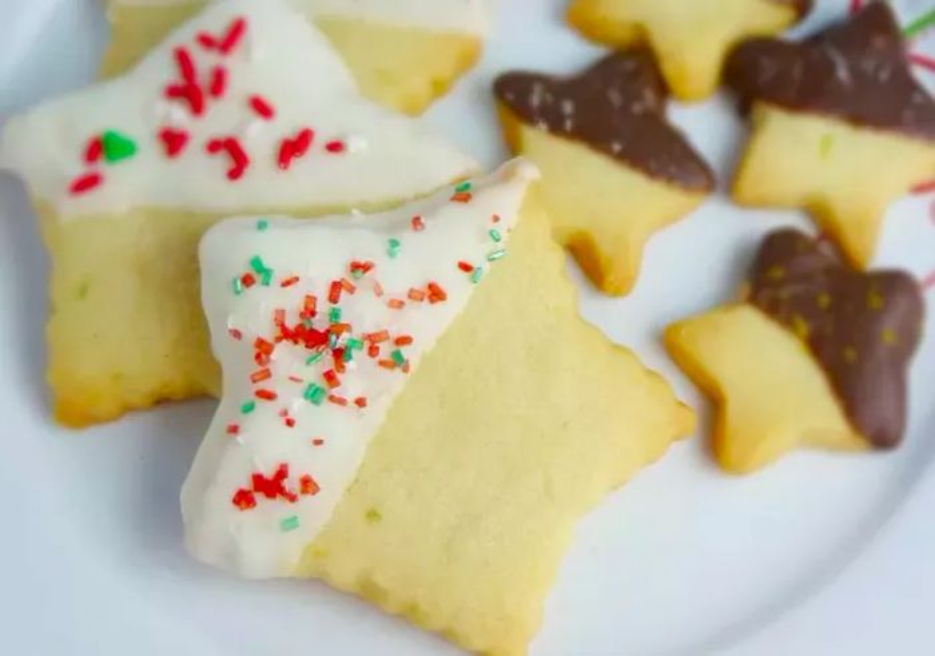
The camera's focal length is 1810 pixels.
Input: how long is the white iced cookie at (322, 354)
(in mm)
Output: 76
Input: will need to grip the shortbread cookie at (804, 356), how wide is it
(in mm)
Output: 37
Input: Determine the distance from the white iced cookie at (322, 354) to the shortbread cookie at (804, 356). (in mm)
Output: 78
